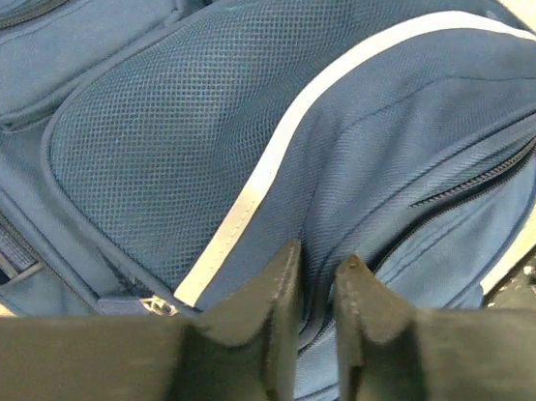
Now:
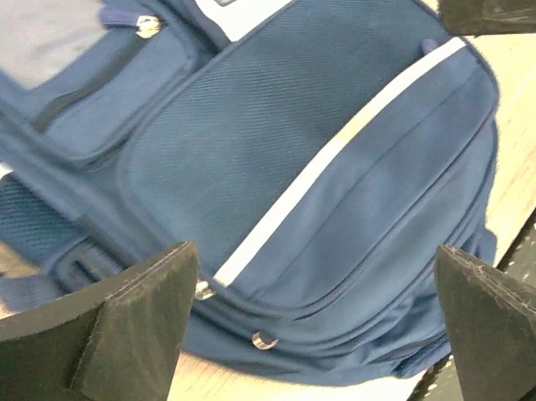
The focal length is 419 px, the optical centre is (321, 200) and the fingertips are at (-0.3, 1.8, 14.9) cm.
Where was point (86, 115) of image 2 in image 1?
[9, 55]
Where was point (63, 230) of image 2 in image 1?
out of view
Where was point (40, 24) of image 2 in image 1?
out of view
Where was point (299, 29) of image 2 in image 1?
out of view
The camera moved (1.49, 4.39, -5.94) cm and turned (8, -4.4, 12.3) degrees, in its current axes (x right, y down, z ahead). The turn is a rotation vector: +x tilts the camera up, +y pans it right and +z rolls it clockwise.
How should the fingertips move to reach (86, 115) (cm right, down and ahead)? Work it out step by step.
Match in image 1: (9, 55)
Lens distortion: small
Without the rotation = (9, 55) rotated by (-8, 4.4, -12.3) degrees = (48, 183)
Shift in y = 183 − 115 = 68 px
Pixels from centre = 183 − 200 = -17 px
Depth = (focal length × move down − pixels from centre × move ahead) ÷ shift = (419 × 4.39 − (-17) × (-5.94)) ÷ 68 = (1839.41 − 100.98) ÷ 68 = 1738.43 ÷ 68 = 25.6 cm
Right of the camera ≈ -14.5 cm
Down from the camera ≈ -5.3 cm
From the fingertips = (right, down, depth) − fingertips = (-14.5, -5.3, 25.6) − (-0.3, 1.8, 14.9) = (-14.2, -7.1, 10.7) cm
Would the fingertips close on that exact spot? no
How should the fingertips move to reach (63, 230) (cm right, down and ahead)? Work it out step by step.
Match in image 1: out of view, so can't triangulate
Estimated depth ≈ 26.7 cm
Right of the camera ≈ -16.7 cm
Down from the camera ≈ 1.9 cm
From the fingertips = (right, down, depth) − fingertips = (-16.7, 1.9, 26.7) − (-0.3, 1.8, 14.9) = (-16.4, 0.1, 11.8) cm
Would the fingertips close on that exact spot? no
